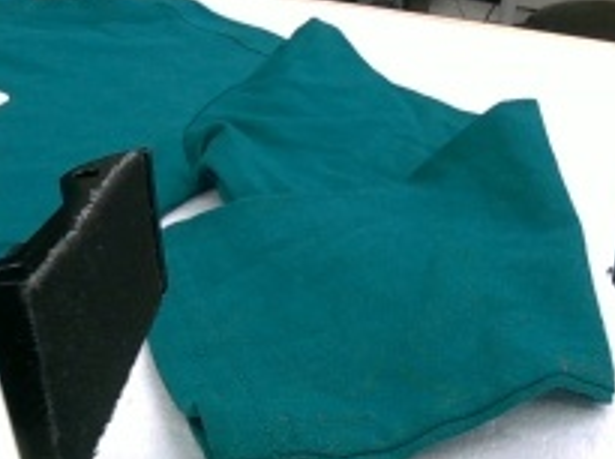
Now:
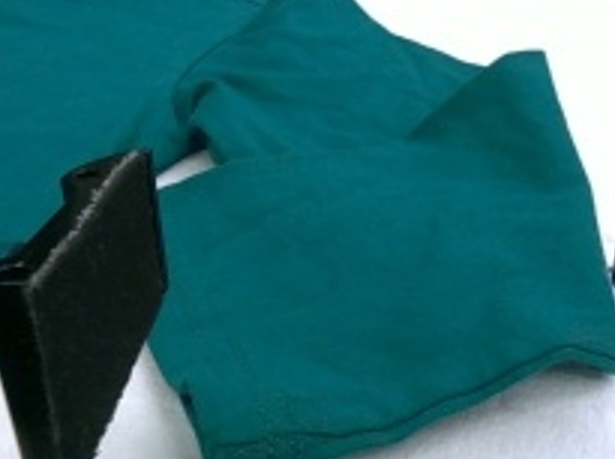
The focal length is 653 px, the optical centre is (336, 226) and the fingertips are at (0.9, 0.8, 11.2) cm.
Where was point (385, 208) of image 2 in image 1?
[385, 245]
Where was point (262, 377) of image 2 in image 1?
[267, 402]
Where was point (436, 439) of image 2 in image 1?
out of view
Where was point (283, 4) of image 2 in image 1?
[289, 54]
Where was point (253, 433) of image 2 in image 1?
[260, 452]
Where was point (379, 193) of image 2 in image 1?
[380, 231]
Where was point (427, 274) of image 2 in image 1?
[426, 307]
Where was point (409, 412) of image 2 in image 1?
[409, 436]
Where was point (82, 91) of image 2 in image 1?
[96, 133]
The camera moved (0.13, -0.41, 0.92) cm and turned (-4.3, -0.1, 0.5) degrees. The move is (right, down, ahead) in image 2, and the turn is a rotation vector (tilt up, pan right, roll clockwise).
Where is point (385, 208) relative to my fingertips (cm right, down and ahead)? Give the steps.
In image 1: (385, 245)
Lens distortion: small
With the camera's turn undone = (385, 245) rotated by (4.3, 0.1, -0.5) degrees = (386, 196)
Parallax in y = 196 - 208 = -12 px
Pixels from centre = 196 - 226 = -30 px
Depth = (focal length × move down - pixels from centre × move ahead) / parallax = (653 × (-0.41) - (-30) × 0.92) / (-12) = (-267.73 - (-27.6)) / (-12) = -240.13 / (-12) = 20.0 cm
Right of the camera = (x - centre x) × depth / focal length = (385 - 336) × 20.0 / 653 = 1.5 cm
Down from the camera = (y - centre y) × depth / focal length = (208 - 226) × 20.0 / 653 = -0.6 cm
Offset = (right, down, depth) - fingertips = (1.5, -0.6, 20.0) - (0.9, 0.8, 11.2) = (0.6, -1.4, 8.8) cm
Between the fingers? no
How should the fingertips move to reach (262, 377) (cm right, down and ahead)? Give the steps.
In image 1: (267, 402)
Lens distortion: small
With the camera's turn undone = (267, 402) rotated by (4.3, 0.1, -0.5) degrees = (271, 351)
Parallax in y = 351 - 377 = -26 px
Pixels from centre = 351 - 226 = 125 px
Depth = (focal length × move down - pixels from centre × move ahead) / parallax = (653 × (-0.41) - 125 × 0.92) / (-26) = (-267.73 - 115) / (-26) = -382.73 / (-26) = 14.7 cm
Right of the camera = (x - centre x) × depth / focal length = (262 - 336) × 14.7 / 653 = -1.7 cm
Down from the camera = (y - centre y) × depth / focal length = (377 - 226) × 14.7 / 653 = 3.4 cm
Offset = (right, down, depth) - fingertips = (-1.7, 3.4, 14.7) - (0.9, 0.8, 11.2) = (-2.6, 2.6, 3.5) cm
Between the fingers? no
